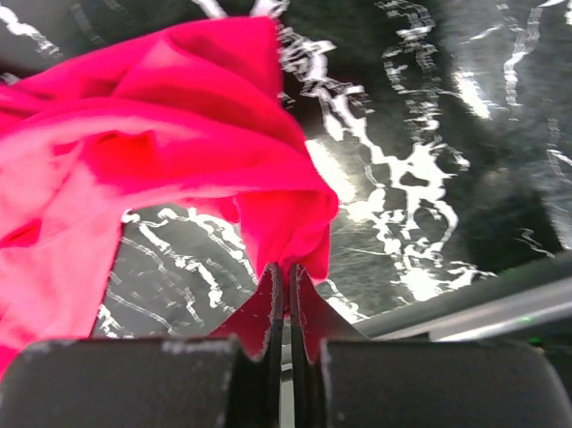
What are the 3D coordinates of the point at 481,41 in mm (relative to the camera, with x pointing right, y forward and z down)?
(88, 170, -78)

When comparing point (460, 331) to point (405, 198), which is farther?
point (460, 331)

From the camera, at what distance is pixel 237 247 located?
28.1 cm

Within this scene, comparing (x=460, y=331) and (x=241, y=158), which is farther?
(x=460, y=331)

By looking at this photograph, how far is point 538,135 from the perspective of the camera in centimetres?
18.7

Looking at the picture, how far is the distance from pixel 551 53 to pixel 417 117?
6.1 centimetres

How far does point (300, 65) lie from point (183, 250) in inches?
6.71

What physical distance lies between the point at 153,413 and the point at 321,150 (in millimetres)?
199

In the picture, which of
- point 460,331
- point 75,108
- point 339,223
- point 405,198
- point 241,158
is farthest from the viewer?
point 460,331

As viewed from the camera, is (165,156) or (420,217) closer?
(165,156)

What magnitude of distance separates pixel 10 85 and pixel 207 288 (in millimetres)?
193

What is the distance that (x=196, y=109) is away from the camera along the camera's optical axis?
189mm

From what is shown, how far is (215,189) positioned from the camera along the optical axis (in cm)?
16.9

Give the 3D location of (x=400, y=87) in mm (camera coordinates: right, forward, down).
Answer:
(57, 189, -63)

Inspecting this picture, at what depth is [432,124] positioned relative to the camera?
0.196 meters

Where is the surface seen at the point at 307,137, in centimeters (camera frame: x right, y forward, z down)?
(1.2, 21.7, -4.3)

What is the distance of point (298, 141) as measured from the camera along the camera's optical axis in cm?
18.5

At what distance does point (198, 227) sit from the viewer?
0.914ft

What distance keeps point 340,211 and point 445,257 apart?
2.95 inches

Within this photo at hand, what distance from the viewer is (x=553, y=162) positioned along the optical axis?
0.631 ft

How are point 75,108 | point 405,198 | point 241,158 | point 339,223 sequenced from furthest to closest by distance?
point 339,223, point 405,198, point 75,108, point 241,158

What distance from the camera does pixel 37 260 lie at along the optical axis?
0.318 metres

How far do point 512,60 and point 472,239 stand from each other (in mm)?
104
